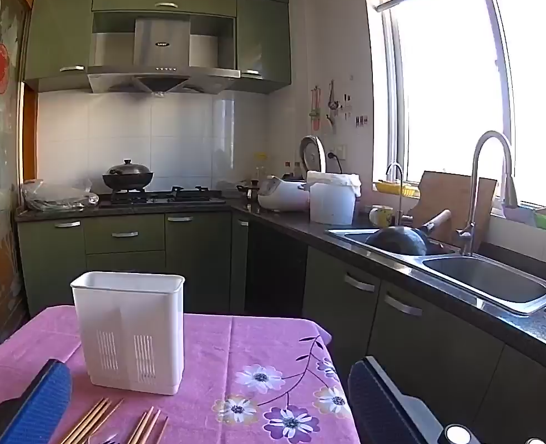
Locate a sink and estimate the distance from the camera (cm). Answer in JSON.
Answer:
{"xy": [485, 275], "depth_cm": 94.2}

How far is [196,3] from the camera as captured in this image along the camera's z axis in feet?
6.221

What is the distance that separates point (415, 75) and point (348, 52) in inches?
16.99

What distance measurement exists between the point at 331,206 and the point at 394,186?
0.351m

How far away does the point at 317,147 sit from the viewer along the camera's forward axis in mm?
1752

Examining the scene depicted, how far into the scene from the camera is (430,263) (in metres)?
0.934

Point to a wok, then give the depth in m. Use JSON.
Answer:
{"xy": [129, 175], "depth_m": 1.895}

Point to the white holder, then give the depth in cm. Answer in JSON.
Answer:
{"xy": [129, 331], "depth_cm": 38.1}

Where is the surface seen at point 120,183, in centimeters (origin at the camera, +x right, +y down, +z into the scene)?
(-90.3, -24.9, 190.9)

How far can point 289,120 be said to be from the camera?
235.0cm

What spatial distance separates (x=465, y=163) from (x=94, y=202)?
196.9 centimetres

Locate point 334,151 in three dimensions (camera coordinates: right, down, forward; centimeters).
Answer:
(37.3, -42.3, 199.7)

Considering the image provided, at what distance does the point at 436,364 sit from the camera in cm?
66.6

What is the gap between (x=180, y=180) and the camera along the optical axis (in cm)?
241.4

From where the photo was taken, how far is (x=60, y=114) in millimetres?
1979

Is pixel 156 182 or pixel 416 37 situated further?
pixel 156 182

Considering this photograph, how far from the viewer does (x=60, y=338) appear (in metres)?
0.509

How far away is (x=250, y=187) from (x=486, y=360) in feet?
6.269

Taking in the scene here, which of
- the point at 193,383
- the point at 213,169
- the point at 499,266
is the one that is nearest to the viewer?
the point at 193,383
